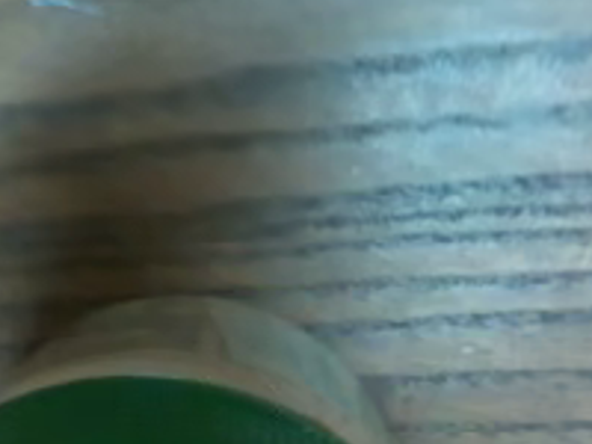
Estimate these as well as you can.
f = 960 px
Comparing the surface at (69,125) with the surface at (173,392), the object at greater depth is the surface at (69,125).
The estimated depth of the surface at (226,312) from the camera is sixteen centimetres.
The distance between the lens and the surface at (111,25) is sixteen centimetres.
Relative to the camera, the surface at (392,72) sits at a depth of sixteen centimetres.
The depth of the surface at (13,164) is sixteen centimetres.
The surface at (261,309) appears at a camera distance of sixteen centimetres.
